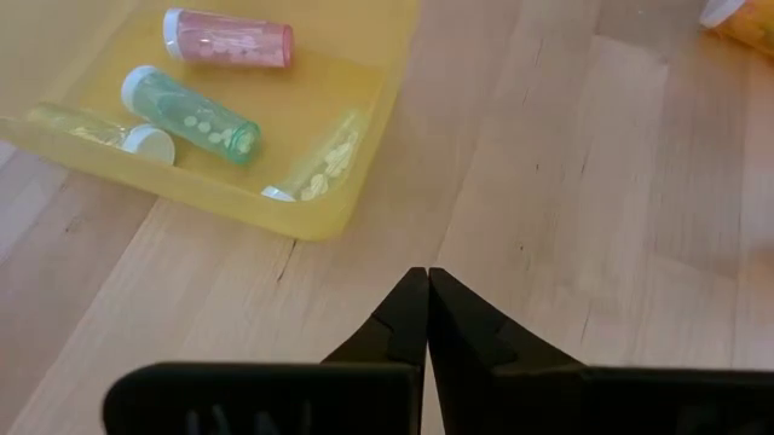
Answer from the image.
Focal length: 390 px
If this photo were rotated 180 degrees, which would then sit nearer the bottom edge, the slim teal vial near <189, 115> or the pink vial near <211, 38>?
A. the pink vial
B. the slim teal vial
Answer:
A
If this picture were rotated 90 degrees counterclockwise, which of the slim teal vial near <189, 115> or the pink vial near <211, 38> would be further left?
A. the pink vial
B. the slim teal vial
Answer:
A
